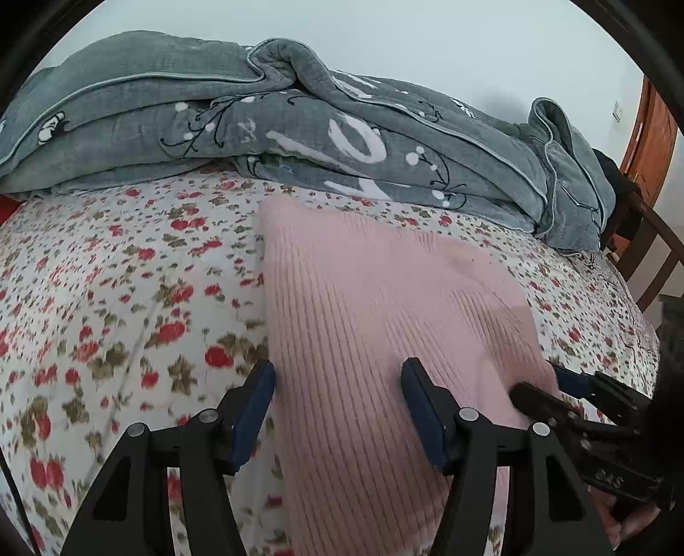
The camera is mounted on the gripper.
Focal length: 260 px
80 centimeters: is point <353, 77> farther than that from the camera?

no

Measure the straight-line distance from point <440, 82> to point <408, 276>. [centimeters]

About 70.1 centimeters, straight-line.

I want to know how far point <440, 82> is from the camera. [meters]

About 0.499 meters.

